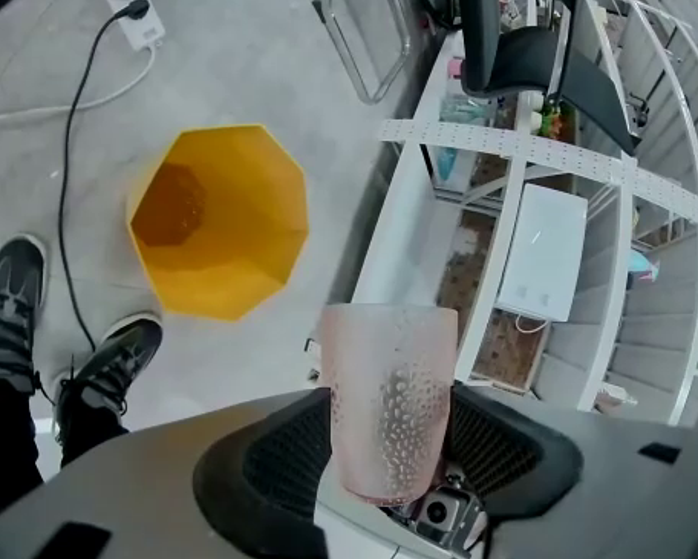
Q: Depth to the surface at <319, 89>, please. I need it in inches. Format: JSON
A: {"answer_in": 22.9}
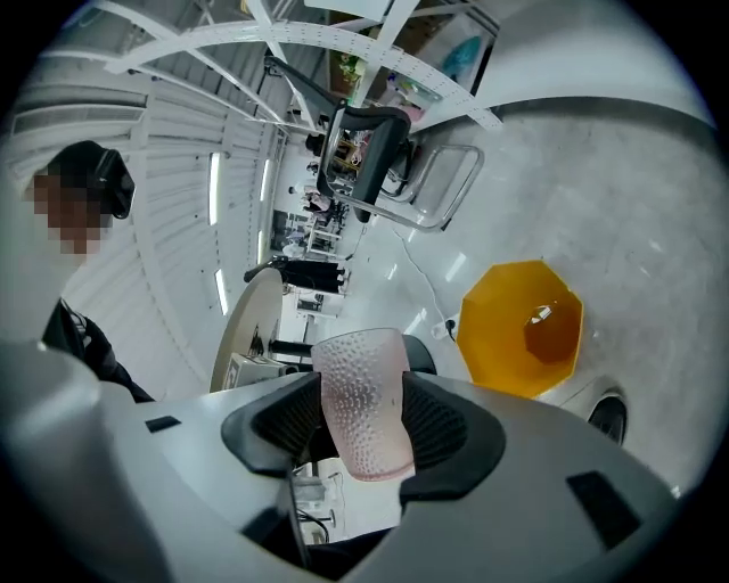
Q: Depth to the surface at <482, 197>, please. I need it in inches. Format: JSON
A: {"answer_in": 23.2}
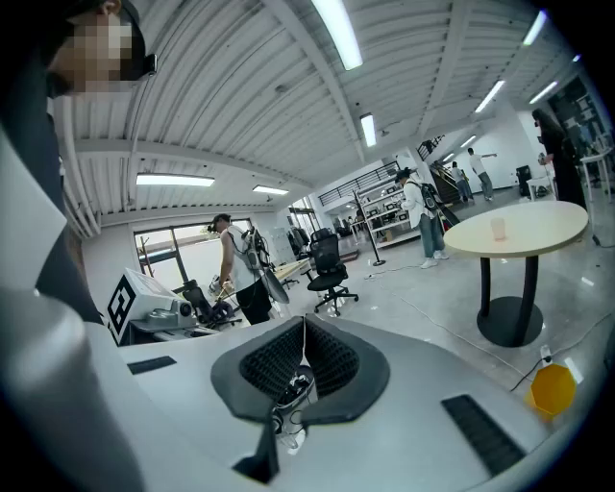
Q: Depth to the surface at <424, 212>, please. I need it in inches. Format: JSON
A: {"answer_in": 69.5}
